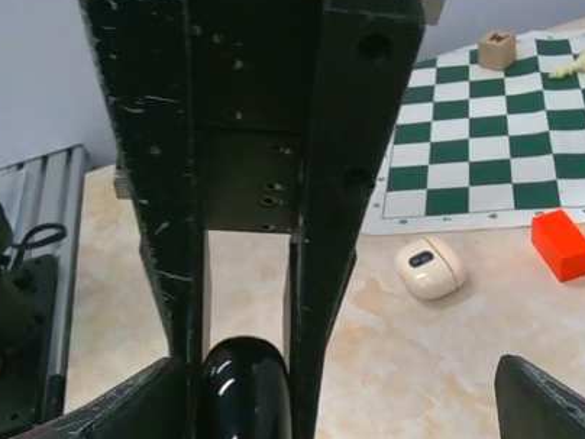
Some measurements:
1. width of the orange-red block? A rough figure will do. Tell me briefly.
Best guess: 0.03m.
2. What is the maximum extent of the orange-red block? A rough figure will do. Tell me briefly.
0.06m end to end.
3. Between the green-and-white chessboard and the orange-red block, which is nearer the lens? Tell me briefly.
Closer: the orange-red block
